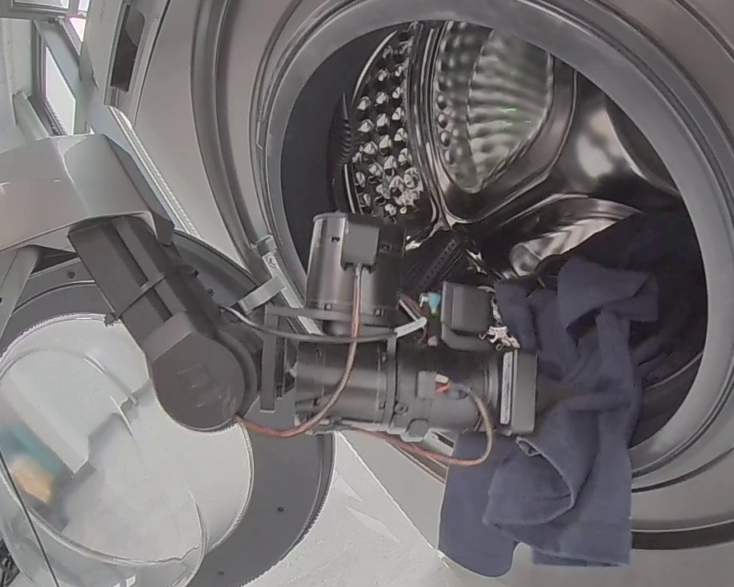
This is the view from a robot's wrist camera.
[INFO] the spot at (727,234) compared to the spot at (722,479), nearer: The spot at (727,234)
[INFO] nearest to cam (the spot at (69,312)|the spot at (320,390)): The spot at (320,390)
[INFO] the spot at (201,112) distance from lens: 31.7 cm
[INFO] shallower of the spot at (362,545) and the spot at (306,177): The spot at (306,177)
